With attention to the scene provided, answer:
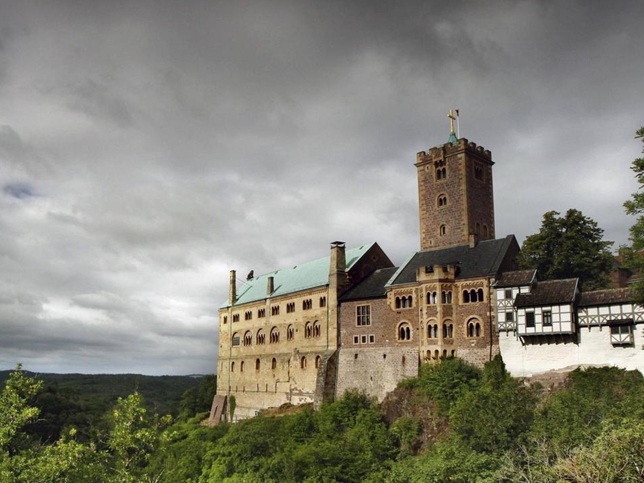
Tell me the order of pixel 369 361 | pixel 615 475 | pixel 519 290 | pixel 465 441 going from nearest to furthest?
pixel 615 475
pixel 465 441
pixel 519 290
pixel 369 361

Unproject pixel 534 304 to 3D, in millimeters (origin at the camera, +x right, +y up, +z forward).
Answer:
(14163, -4203, 42209)

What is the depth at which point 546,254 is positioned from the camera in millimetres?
49257

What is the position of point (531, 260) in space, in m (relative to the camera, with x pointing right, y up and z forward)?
(16.16, -1.50, 48.93)

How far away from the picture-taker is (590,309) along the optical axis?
40.5 meters

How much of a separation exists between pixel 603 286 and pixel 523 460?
19917 millimetres

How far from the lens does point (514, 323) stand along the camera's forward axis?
43.4m

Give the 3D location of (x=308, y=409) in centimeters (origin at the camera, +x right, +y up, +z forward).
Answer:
(-112, -1399, 5255)

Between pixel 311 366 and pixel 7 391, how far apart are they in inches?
1303

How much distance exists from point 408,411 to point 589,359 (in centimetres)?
1276

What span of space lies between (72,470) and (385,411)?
27219 mm

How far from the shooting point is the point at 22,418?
2548cm

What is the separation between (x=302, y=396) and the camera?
187ft

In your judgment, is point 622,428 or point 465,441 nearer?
point 622,428

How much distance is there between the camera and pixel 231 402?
68302 millimetres

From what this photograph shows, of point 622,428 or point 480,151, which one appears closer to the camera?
point 622,428

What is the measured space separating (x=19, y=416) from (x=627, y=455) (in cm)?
2430

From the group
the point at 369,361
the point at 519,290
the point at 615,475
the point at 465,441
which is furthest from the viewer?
the point at 369,361

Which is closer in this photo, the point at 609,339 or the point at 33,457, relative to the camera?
the point at 33,457

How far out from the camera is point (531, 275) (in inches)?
1722

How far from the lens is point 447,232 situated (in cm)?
5347

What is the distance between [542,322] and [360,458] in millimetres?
14936

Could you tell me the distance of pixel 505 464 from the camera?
32.9 meters
